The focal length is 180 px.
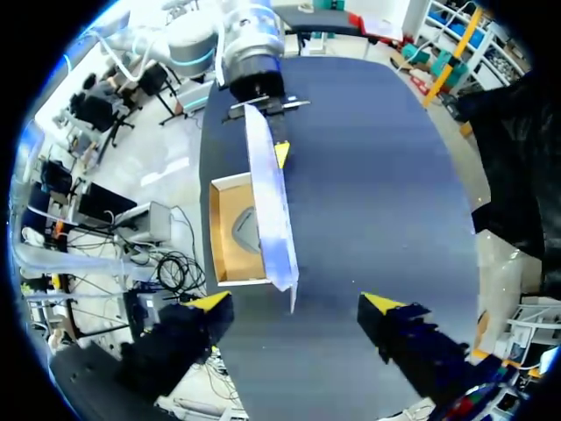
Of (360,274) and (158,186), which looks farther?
(158,186)

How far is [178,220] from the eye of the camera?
104.6 cm

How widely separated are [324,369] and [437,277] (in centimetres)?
32.5

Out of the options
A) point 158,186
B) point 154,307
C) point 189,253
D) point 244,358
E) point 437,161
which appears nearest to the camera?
point 244,358

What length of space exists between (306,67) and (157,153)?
160.3 cm

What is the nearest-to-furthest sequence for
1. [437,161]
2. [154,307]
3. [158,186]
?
[437,161], [154,307], [158,186]

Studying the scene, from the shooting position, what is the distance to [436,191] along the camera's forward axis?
357 mm

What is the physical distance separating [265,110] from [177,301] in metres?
1.167

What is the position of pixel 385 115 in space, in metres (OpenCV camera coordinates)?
(0.260, -0.310, 0.404)

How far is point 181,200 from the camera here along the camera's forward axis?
46.30 inches

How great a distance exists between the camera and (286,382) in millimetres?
284

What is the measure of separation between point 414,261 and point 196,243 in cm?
109.6

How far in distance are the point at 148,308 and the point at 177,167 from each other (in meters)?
1.097

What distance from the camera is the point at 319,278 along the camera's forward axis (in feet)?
1.076

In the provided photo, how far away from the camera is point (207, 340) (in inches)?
2.37

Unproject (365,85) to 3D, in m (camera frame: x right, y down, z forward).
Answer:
(0.232, -0.450, 0.432)

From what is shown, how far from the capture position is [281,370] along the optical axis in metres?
0.291

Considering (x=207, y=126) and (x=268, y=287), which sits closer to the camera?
(x=268, y=287)

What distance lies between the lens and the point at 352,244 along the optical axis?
33.9cm

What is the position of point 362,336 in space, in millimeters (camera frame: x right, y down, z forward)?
(139, 223, 301)

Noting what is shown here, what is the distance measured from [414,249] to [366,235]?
12.1 centimetres

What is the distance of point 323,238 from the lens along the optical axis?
34.2cm

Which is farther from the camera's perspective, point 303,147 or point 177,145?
point 177,145
